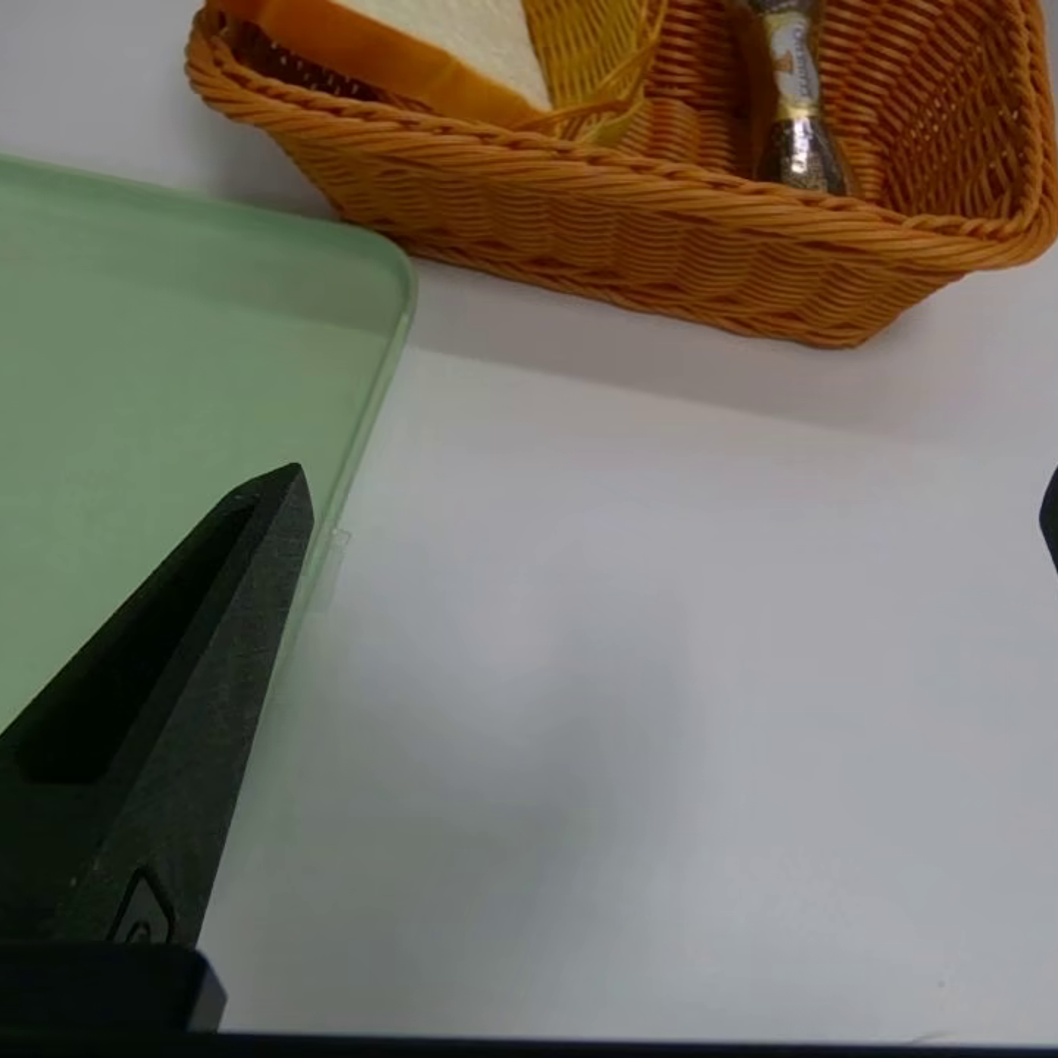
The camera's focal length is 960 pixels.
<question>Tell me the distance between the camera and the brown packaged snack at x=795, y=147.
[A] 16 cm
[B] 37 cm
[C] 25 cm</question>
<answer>B</answer>
